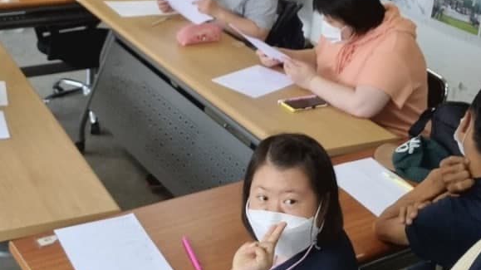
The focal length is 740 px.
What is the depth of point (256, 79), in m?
2.63
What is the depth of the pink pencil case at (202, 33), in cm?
296.9
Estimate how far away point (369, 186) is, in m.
2.06
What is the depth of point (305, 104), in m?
2.48
